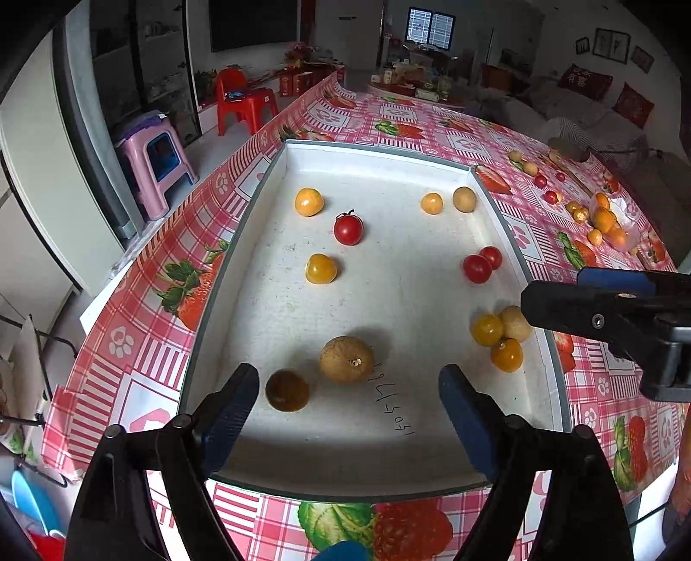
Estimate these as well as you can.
Input: What's the depth of the point at (x=223, y=491) in this frame (centimeters)?
Output: 10.2 centimeters
Input: whether the point at (x=241, y=138) is farther from the viewer than the brown fruit at pixel (x=346, y=360)
Output: yes
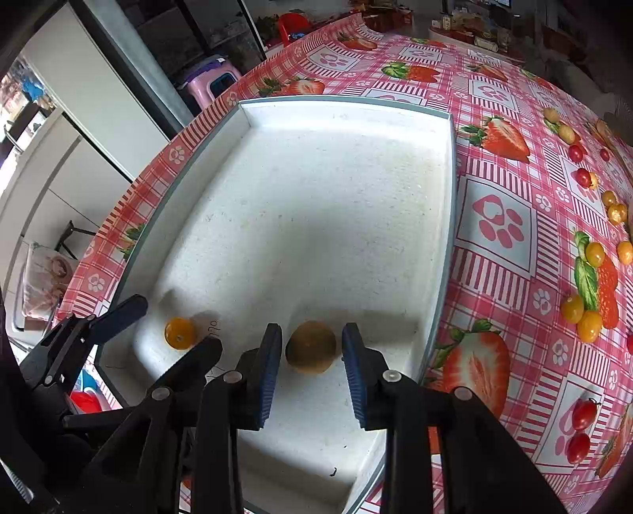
Input: What's the depth of the brown fruit at pixel (x=311, y=347) in this frame (centimeters)?
Output: 11.1 centimeters
Input: whether the point at (x=369, y=426) is farther from the viewer than the point at (x=496, y=367)
Output: no
